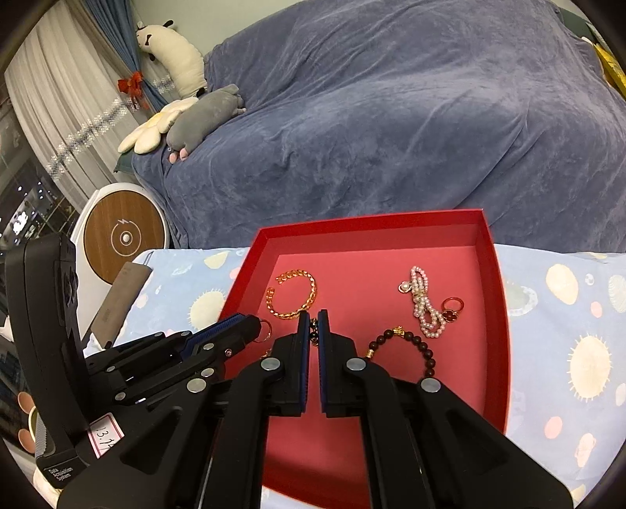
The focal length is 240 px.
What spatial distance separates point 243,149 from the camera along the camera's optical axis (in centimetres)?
72.7

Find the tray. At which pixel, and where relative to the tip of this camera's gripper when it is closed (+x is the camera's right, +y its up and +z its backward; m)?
(497, 298), offset (0.134, 0.004, -0.008)

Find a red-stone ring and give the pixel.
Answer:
(452, 309)

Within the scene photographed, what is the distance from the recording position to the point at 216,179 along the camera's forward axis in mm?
823

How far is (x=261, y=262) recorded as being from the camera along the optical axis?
0.909ft

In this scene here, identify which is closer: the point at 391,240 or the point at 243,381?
the point at 243,381

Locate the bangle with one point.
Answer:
(292,294)

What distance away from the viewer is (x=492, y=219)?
518 mm

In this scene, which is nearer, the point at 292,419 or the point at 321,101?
the point at 292,419

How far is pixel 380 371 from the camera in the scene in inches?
2.90

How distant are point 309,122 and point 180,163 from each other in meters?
0.648

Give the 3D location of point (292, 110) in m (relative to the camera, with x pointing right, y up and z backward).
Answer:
(-0.072, 0.508, -0.743)

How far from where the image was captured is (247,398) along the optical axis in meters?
0.061

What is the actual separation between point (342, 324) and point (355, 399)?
15.4cm

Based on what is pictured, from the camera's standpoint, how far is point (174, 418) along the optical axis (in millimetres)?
52

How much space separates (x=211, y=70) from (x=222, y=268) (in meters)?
1.448

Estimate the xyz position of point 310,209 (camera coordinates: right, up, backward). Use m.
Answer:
(-0.010, 0.146, -0.775)

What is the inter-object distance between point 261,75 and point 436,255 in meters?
1.249

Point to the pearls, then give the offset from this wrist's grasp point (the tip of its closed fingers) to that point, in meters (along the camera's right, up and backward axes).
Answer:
(425, 302), offset (0.093, -0.004, -0.056)

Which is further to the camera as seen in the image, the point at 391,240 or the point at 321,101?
the point at 321,101

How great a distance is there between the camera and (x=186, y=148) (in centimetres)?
88.1
